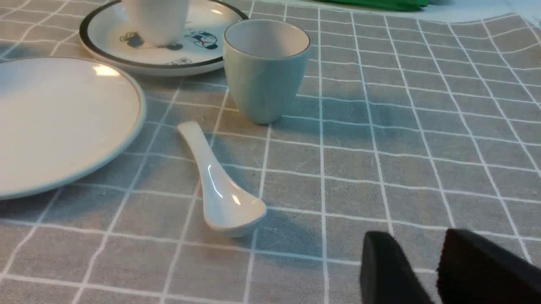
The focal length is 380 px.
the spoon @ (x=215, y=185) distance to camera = 28.7 cm.
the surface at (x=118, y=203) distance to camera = 27.4 cm.
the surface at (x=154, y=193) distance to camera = 28.3 cm.
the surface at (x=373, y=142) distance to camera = 35.0 cm.
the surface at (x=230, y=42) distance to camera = 32.1 cm.
